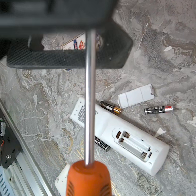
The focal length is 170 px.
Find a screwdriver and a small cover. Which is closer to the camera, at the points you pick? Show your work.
Screwdriver: at (89, 129), depth: about 8.5 cm
Small cover: at (136, 95), depth: about 29.4 cm
Compare the depths: 8.5 < 29.4
Closer: screwdriver
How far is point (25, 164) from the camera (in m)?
0.405
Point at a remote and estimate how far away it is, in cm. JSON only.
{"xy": [111, 124], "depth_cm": 28.9}
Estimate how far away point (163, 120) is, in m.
0.267
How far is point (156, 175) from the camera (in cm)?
25.7
